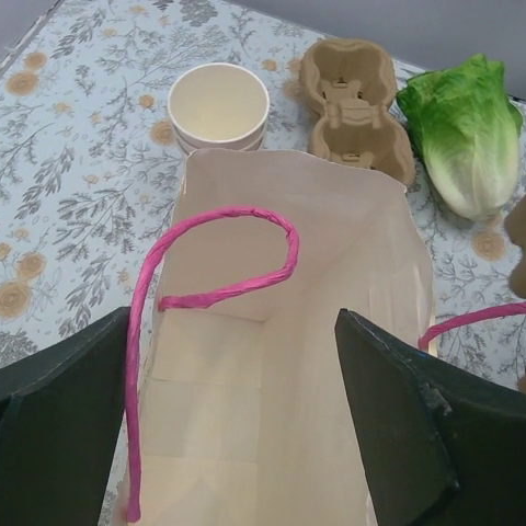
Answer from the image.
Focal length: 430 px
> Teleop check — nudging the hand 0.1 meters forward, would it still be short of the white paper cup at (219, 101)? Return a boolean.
True
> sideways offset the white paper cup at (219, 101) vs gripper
My estimate is 1.9 centimeters to the left.
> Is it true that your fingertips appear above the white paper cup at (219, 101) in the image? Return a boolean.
False.
